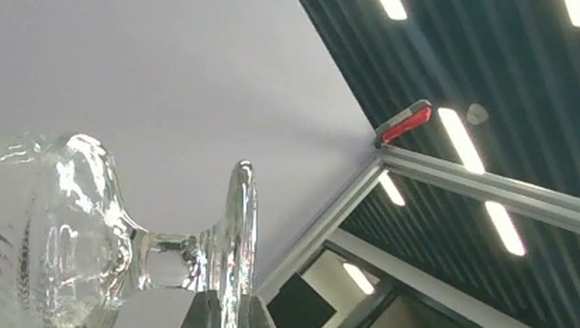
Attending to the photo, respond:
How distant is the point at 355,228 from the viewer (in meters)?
6.003

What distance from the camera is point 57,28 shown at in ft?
2.472

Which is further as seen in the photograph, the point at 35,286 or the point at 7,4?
the point at 7,4

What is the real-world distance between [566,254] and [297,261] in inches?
124.77

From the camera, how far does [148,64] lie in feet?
2.712

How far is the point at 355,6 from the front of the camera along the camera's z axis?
341.7 centimetres

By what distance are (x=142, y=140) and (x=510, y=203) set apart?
51.1 centimetres

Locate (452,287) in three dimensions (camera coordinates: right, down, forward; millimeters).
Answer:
(1367, 1053, 5141)

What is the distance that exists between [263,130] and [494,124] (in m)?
2.528

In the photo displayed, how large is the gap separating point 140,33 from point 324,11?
296.3 cm

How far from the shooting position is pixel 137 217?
2.825 ft

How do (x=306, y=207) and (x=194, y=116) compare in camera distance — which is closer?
(x=194, y=116)

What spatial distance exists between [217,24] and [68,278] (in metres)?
0.767

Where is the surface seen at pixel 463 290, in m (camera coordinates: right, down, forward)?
(1.448, 1.066, 5.092)

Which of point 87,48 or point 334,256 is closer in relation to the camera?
point 87,48

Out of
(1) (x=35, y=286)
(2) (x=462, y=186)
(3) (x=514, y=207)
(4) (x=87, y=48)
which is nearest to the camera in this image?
(1) (x=35, y=286)

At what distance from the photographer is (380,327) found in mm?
5117

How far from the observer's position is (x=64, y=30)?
75.8 cm

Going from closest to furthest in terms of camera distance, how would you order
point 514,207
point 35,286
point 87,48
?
point 35,286 → point 87,48 → point 514,207

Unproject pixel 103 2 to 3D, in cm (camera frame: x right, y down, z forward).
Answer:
(-23.9, -20.6, 77.8)

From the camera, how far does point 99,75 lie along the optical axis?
793mm

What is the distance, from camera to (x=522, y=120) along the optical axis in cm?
304.7

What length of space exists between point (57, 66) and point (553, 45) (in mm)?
2311
